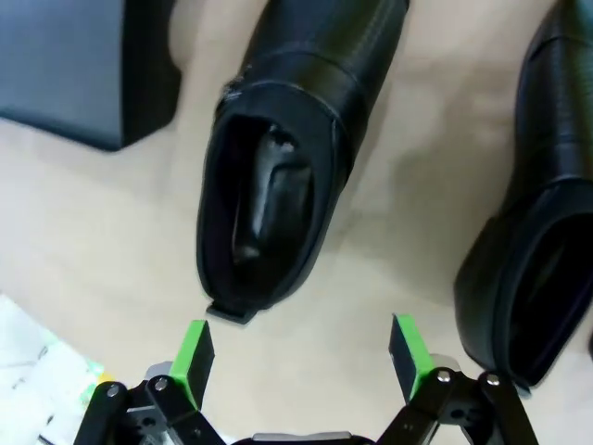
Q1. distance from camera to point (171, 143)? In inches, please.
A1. 10.1in

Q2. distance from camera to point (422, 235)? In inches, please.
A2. 9.1in

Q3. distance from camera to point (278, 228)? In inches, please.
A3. 7.1in

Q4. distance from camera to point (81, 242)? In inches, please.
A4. 12.8in

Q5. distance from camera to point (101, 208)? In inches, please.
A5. 11.8in

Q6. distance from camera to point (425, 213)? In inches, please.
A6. 8.9in

